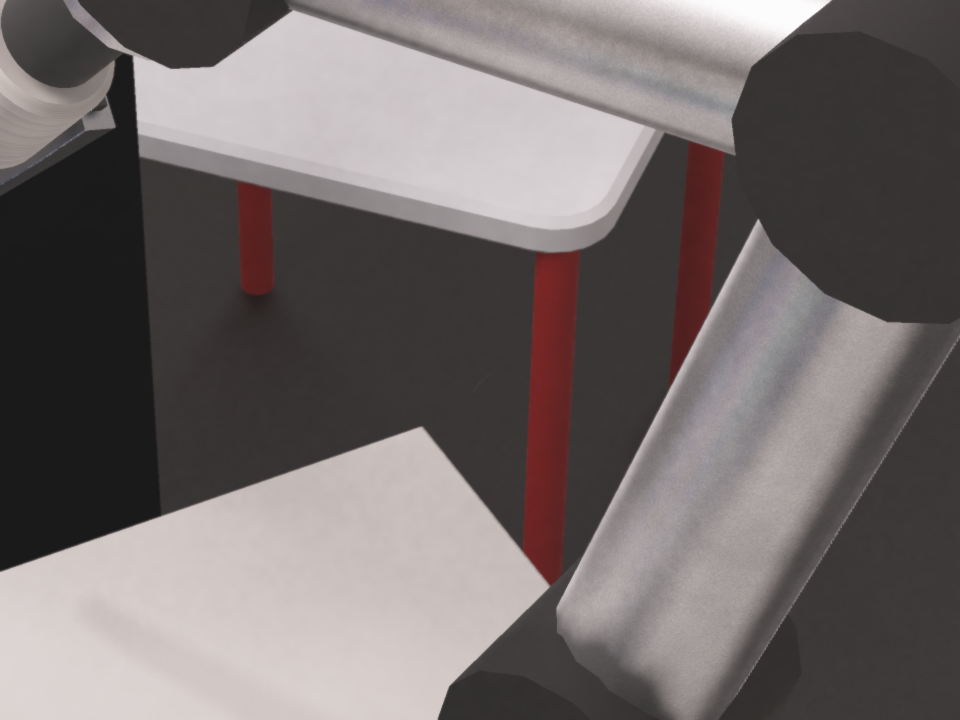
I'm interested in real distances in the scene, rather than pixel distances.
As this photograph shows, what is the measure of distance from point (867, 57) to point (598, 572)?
276 mm

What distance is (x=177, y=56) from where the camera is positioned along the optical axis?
1.01 meters

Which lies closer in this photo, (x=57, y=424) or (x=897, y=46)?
(x=897, y=46)

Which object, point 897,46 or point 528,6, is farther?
point 528,6

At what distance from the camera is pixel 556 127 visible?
1999mm

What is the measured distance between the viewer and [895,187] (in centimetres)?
83.4

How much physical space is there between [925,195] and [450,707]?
33.7cm

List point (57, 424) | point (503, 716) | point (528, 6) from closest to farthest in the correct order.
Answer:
1. point (528, 6)
2. point (503, 716)
3. point (57, 424)

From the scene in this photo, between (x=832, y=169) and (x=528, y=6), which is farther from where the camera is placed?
(x=528, y=6)

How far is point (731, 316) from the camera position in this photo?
0.93 meters

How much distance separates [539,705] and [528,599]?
0.27m

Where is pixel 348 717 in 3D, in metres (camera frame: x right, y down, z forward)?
(-0.055, 0.149, 1.274)

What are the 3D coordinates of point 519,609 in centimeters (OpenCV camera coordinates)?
(1.7, 10.8, 132.5)

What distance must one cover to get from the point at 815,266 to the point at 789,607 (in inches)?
7.79

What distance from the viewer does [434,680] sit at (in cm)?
129.1

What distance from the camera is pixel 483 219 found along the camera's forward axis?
6.353 ft

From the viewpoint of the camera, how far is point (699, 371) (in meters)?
0.96

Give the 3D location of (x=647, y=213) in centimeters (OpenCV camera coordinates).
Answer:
(14.7, -12.9, 268.7)

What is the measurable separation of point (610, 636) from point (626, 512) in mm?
51

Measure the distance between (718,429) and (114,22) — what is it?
0.817 ft

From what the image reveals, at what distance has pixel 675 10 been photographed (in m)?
0.88

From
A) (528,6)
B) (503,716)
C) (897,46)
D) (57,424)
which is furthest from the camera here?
(57,424)

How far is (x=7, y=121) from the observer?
3.674ft
